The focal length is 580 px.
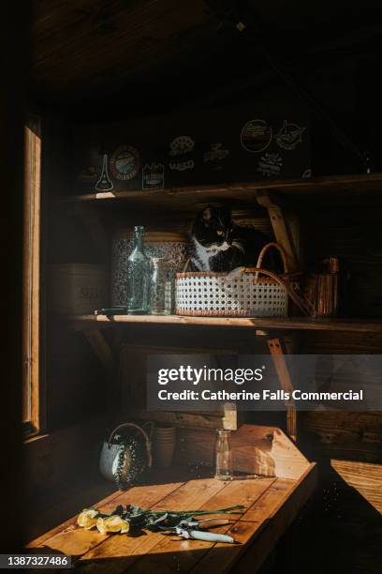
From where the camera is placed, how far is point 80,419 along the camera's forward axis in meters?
2.31

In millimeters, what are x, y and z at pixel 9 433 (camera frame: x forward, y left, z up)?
(477, 148, -120)

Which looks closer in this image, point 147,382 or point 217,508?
point 217,508

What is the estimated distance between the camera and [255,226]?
2.15 m

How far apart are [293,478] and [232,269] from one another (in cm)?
77

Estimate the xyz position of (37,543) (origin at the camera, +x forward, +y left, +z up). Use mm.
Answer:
(1586, 417, -698)

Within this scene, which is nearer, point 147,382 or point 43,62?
point 43,62

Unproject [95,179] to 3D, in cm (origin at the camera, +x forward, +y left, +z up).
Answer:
(216, 35, 40)

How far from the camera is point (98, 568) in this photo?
56.4 inches

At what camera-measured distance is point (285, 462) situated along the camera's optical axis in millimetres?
2057

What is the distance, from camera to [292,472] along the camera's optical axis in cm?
203

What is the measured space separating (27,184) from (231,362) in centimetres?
97

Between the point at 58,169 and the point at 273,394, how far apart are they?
116 cm

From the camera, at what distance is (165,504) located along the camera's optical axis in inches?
72.4

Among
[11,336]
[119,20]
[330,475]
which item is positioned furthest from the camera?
[330,475]

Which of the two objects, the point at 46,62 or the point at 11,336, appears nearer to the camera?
the point at 11,336

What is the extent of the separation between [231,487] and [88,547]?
60 cm

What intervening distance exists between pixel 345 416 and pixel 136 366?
0.81m

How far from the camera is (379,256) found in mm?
1961

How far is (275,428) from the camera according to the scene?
6.86ft

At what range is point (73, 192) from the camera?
2.21m

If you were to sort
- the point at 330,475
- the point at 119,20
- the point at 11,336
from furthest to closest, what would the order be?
the point at 330,475 → the point at 119,20 → the point at 11,336

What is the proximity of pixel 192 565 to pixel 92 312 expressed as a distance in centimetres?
100
